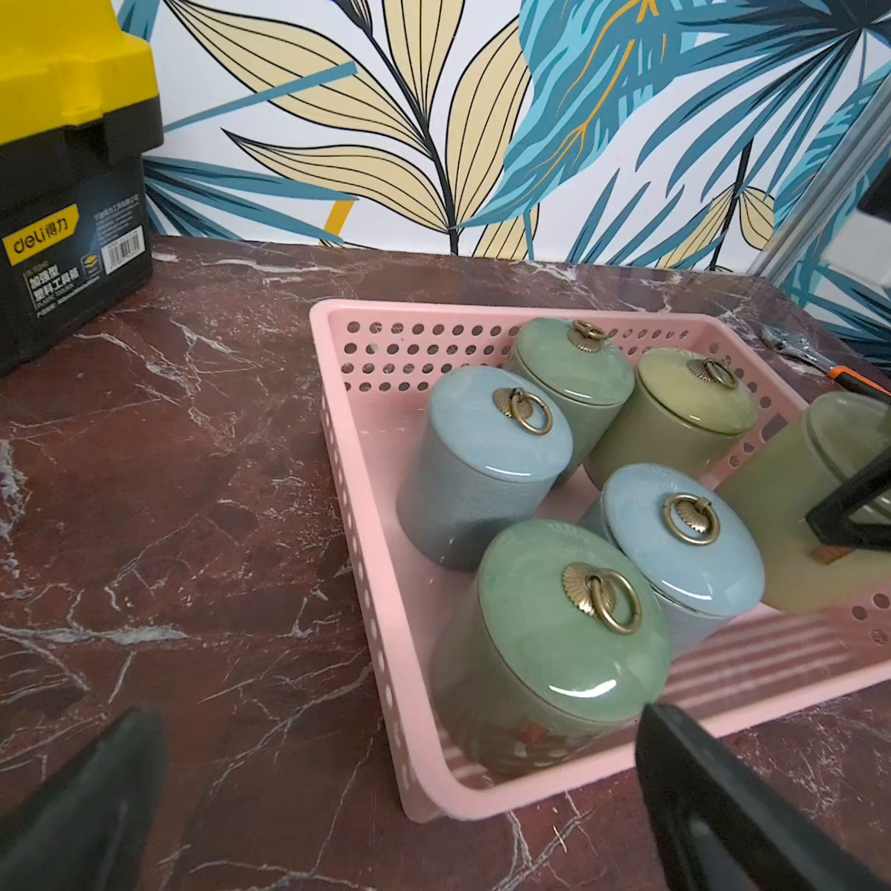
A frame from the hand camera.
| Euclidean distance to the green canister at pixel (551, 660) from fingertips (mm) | 103 |
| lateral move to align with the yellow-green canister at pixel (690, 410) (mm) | 179 to the right |
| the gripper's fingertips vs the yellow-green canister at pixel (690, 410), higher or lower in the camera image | lower |
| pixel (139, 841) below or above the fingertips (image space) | below |
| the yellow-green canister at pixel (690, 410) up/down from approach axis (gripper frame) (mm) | 34 down |
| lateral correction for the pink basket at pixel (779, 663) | right |
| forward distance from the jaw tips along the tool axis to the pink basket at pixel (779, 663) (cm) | 15.4 |
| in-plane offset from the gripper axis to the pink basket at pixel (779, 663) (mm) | 234 to the right and 164 down |
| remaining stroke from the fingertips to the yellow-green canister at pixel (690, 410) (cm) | 22.0 |
